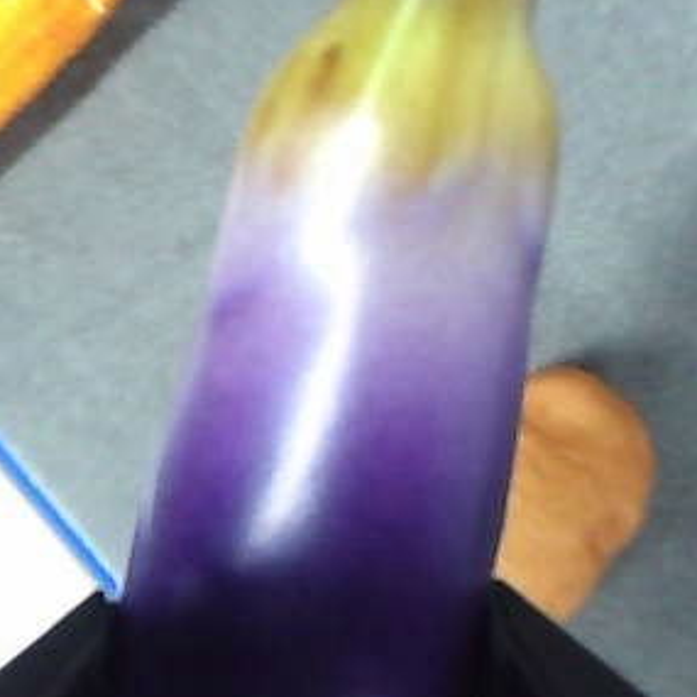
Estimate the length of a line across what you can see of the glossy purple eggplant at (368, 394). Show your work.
Actual size: about 3.3 cm
Edge pixels: (194, 373), (517, 412)
Size in the image = sqrt((517 - 194)^2 + (412 - 373)^2) = 325 px
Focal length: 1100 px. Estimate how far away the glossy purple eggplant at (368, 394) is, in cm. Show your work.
Distance from the camera = focal length * actual size / size in the image = 1100 * 3.3 / 325 = 11.2 cm
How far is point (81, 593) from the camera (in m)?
0.321
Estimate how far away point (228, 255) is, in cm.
11.3
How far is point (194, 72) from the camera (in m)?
0.324
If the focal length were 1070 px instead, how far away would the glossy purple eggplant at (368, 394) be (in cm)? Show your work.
Distance from the camera = focal length * actual size / size in the image = 1070 * 3.3 / 325 = 10.9 cm
